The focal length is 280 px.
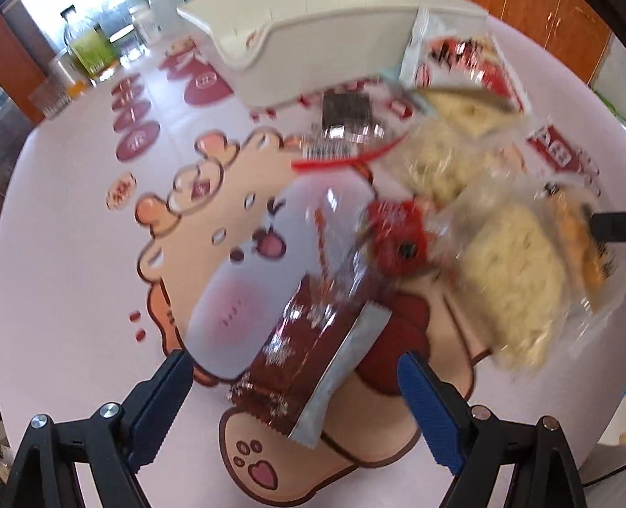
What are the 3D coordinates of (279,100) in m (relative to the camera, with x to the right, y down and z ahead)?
(-0.026, -0.131, 0.211)

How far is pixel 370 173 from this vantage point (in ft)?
0.603

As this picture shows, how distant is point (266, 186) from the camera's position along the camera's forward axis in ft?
0.606

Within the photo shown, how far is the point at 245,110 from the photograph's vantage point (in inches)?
8.77

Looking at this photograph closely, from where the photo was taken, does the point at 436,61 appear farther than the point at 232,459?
Yes

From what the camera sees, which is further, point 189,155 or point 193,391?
point 189,155

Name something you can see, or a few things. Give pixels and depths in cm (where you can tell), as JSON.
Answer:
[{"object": "white tray", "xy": [320, 30]}, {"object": "pink cartoon tablecloth", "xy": [66, 252], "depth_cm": 18.1}]

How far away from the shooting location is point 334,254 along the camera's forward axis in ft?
0.523

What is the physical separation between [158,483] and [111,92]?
0.497 meters

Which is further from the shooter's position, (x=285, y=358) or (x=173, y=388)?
(x=285, y=358)

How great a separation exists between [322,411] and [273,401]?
2.3 centimetres

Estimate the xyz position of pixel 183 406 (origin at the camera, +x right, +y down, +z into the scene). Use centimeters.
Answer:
(-7.4, 8.7, 13.0)

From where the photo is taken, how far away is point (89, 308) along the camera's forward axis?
0.519 ft

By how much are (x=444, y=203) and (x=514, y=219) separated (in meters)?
0.051

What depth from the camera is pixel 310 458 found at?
11.7 cm

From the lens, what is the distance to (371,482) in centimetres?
10.9

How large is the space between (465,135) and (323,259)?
0.502 ft

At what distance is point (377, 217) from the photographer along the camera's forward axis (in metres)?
0.139
